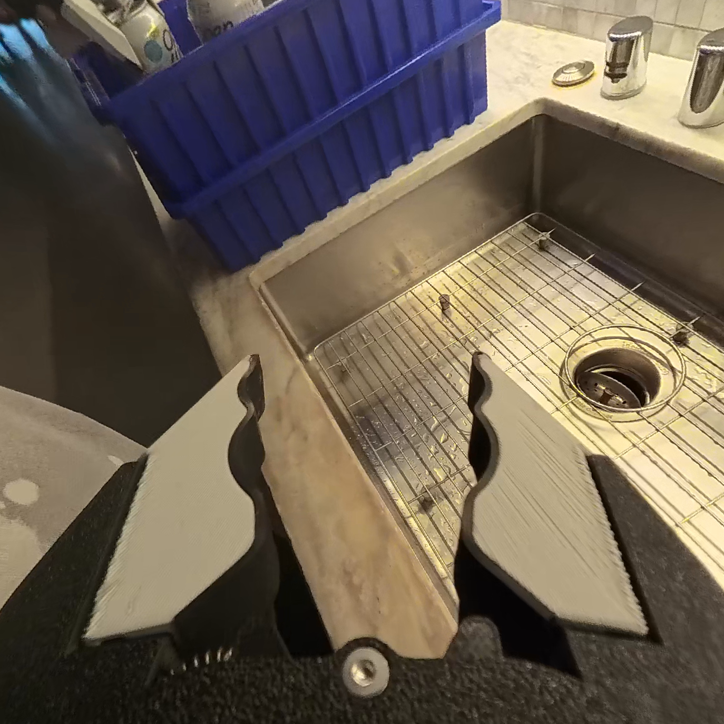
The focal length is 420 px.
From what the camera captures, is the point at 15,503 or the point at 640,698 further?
the point at 15,503

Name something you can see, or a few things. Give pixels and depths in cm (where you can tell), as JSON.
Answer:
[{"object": "wet wire grid", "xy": [649, 458]}, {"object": "drain", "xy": [617, 381], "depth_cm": 49.9}, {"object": "steel sink", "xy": [630, 189], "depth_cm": 50.1}]

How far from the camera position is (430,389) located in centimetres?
55.1

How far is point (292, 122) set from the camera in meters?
0.453

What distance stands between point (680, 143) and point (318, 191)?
1.212 ft

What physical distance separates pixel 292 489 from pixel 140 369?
186.1 centimetres

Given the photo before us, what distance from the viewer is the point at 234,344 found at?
17.68 inches

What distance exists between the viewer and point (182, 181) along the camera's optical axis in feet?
1.427

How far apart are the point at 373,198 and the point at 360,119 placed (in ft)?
0.266

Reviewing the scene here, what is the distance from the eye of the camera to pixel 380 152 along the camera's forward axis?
519 millimetres

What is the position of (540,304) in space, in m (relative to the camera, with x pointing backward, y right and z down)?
(-0.576, 0.240, -0.075)

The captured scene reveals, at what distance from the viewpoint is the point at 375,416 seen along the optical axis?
1.804ft

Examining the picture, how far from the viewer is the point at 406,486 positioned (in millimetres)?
482

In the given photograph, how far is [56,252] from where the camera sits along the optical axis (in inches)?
113.53

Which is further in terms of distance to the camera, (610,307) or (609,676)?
(610,307)

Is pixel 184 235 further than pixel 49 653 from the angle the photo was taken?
Yes

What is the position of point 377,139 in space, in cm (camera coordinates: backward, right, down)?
(-50.7, 1.7, -25.0)

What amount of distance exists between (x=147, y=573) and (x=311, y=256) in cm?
50.5
